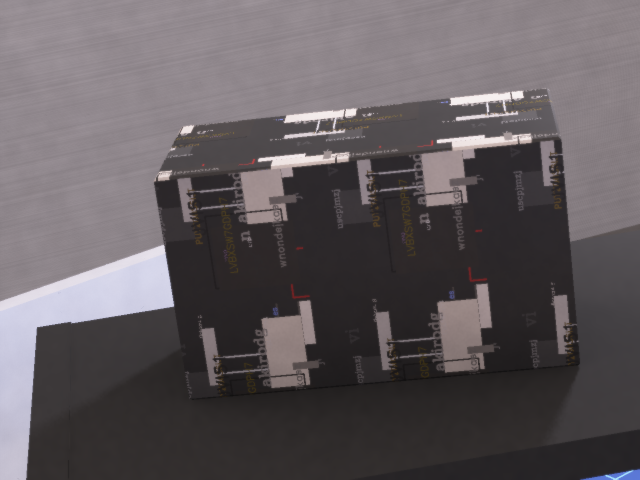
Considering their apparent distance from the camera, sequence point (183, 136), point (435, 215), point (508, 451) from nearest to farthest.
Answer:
point (508, 451) < point (435, 215) < point (183, 136)

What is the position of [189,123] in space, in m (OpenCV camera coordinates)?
(-0.272, -0.242, 3.598)

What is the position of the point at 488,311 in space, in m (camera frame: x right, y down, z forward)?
(0.053, 0.022, 0.539)

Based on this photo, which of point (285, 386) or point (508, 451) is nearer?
point (508, 451)

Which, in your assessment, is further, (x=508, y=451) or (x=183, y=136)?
(x=183, y=136)

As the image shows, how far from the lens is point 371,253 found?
1.755ft

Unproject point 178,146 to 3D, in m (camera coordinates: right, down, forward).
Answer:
(-0.046, -0.030, 0.563)

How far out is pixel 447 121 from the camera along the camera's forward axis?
21.70 inches

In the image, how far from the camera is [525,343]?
1.777 feet

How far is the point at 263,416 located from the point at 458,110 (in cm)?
11.8

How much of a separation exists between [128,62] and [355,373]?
9.913 feet

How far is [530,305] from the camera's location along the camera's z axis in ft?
1.76

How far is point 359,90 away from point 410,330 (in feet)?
10.49

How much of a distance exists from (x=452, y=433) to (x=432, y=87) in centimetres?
330.2

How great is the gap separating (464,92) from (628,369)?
3.31 meters

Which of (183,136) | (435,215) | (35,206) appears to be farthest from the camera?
(35,206)

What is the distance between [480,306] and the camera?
0.54 m

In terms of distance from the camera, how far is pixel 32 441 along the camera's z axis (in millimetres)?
540

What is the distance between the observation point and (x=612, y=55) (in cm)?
392.6

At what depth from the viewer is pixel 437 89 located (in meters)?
3.79

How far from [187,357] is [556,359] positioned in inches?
4.59

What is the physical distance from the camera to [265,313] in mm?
544
